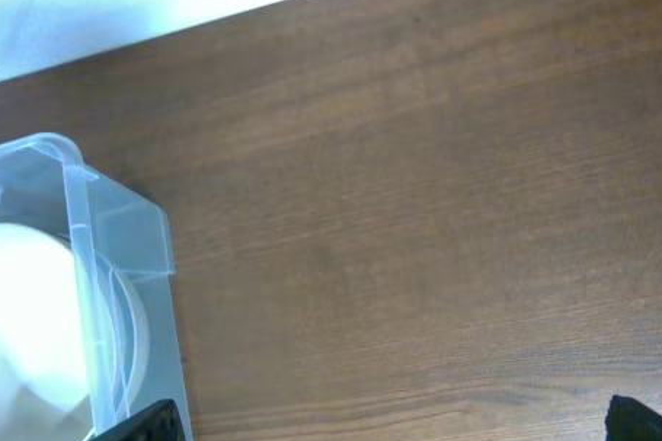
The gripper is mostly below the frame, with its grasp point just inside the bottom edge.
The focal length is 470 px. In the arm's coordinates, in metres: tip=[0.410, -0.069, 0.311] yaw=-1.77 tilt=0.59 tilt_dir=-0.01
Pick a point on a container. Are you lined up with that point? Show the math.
Container: at (25, 182)
Spot straight below the gripper: (432, 349)
Offset right in the picture: about -0.314 m
Offset up in the picture: about 0.130 m
Picture right, in the arm's axes = (cos(yaw), sin(yaw)) = (cos(-1.77), sin(-1.77)) = (-0.198, -0.980)
Picture up, in the arm's axes = (-sin(yaw), cos(yaw)) = (0.980, -0.198)
Move = offset right * picture right + offset up * picture up = -0.314 * (-0.198, -0.980) + 0.130 * (0.980, -0.198) = (0.190, 0.282) m
Target = tip + move = (0.410, -0.069) + (0.190, 0.282) = (0.600, 0.213) m
Distance to move = sqrt(0.190^2 + 0.282^2) = 0.340 m
Lined up (within 0.02 m)? 0.340 >= 0.02, so no
